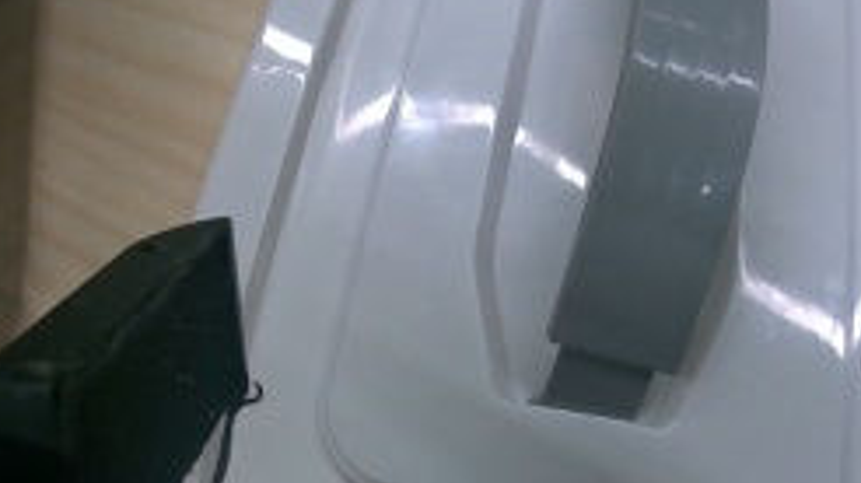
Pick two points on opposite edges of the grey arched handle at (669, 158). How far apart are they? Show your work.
Actual span ~ 2.4 cm
Edges: (603, 147), (744, 172)
Apparent span = sqrt((744 - 603)**2 + (172 - 147)**2) = 143 px
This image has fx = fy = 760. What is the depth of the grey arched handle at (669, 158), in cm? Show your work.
Distance from the camera = focal length * actual span / apparent span = 760 * 2.4 / 143 = 12.8 cm
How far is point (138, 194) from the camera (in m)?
0.174
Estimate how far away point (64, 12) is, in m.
0.195
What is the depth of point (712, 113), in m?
0.128
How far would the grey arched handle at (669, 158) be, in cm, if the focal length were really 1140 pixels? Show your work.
Distance from the camera = focal length * actual span / apparent span = 1140 * 2.4 / 143 = 19.1 cm
